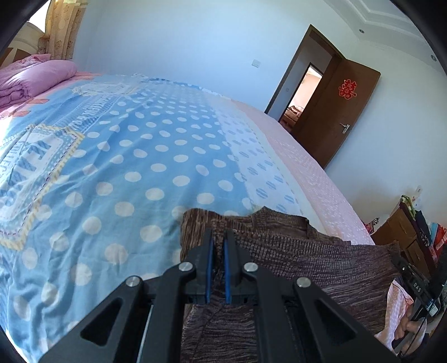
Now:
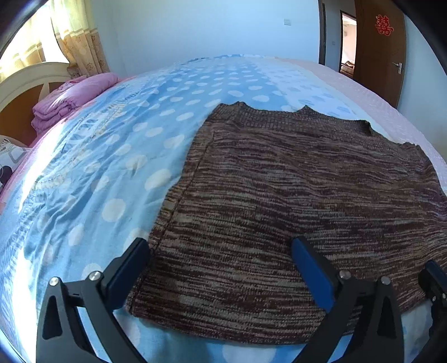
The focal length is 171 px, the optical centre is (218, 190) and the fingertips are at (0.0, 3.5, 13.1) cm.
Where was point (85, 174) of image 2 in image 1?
[55, 253]
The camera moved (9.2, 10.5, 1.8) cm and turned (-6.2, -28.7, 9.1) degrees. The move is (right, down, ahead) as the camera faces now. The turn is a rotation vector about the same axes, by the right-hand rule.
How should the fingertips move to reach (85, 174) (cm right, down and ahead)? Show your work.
Same point in image 1: (55, 253)
Lens distortion: too large to triangulate
Depth by eye ≈ 19.3 cm
Right of the camera ≈ -19.3 cm
Down from the camera ≈ -2.3 cm
Offset = (right, down, depth) − fingertips = (-19.3, -2.3, 19.3) − (0.0, 3.5, 13.1) = (-19.3, -5.8, 6.2) cm
Between the fingers? no
